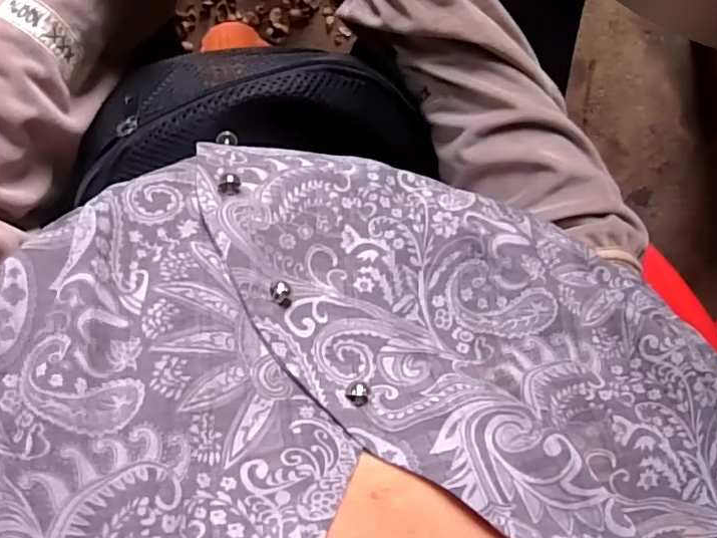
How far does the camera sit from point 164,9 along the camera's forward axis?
34.7cm

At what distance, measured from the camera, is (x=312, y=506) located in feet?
0.588

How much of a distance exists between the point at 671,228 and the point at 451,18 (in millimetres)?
891

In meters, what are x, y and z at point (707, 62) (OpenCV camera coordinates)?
(0.614, -0.332, 0.899)

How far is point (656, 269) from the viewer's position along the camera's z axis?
757mm

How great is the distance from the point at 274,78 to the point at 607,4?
2.494ft

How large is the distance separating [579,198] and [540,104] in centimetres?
6.1

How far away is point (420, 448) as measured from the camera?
0.669 feet

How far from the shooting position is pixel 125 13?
0.326m

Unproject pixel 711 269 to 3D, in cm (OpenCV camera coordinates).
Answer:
(72.2, 1.4, 110.9)

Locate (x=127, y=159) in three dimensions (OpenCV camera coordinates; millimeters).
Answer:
(-125, -59, 315)

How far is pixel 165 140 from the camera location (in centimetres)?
31.5

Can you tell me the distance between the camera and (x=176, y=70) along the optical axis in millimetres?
356

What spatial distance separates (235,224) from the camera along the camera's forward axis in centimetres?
23.7

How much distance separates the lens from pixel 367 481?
0.644ft
